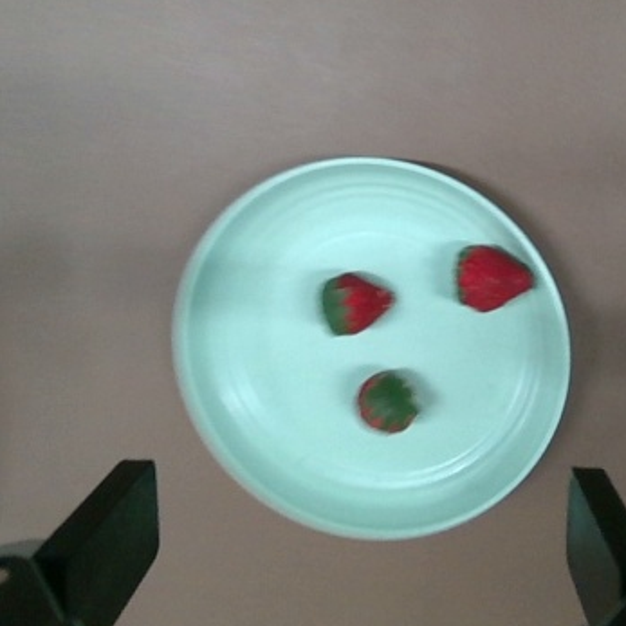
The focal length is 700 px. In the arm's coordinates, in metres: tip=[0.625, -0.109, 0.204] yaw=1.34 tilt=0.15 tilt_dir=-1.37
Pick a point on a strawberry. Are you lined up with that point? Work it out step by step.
Strawberry: pixel (493, 278)
Spot straight below the gripper: (440, 305)
Offset right in the image: about 0.027 m
Offset up in the image: about 0.019 m
Image right, in the arm's axes = (cos(yaw), sin(yaw)) = (cos(1.34), sin(1.34)) = (0.229, 0.973)
Image up, in the arm's axes = (-sin(yaw), cos(yaw)) = (-0.973, 0.229)
Move = offset right * image right + offset up * image up = 0.027 * (0.229, 0.973) + 0.019 * (-0.973, 0.229) = (-0.012, 0.031) m
Target = tip + move = (0.625, -0.109) + (-0.012, 0.031) = (0.613, -0.078) m
Distance to move = sqrt((-0.012)^2 + 0.031^2) = 0.033 m
Lined up (within 0.02 m)? 0.033 >= 0.02, so no
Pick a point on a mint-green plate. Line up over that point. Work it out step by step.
Mint-green plate: pixel (267, 379)
Spot straight below the gripper: (440, 305)
Offset right in the image: about -0.094 m
Offset up in the image: about -0.044 m
Image right, in the arm's axes = (cos(yaw), sin(yaw)) = (cos(1.34), sin(1.34)) = (0.229, 0.973)
Image up, in the arm's axes = (-sin(yaw), cos(yaw)) = (-0.973, 0.229)
Move = offset right * image right + offset up * image up = -0.094 * (0.229, 0.973) + (-0.044) * (-0.973, 0.229) = (0.021, -0.102) m
Target = tip + move = (0.625, -0.109) + (0.021, -0.102) = (0.646, -0.211) m
Distance to move = sqrt(0.021^2 + (-0.102)^2) = 0.104 m
Lined up before moving (within 0.02 m)? 0.104 >= 0.02, so no
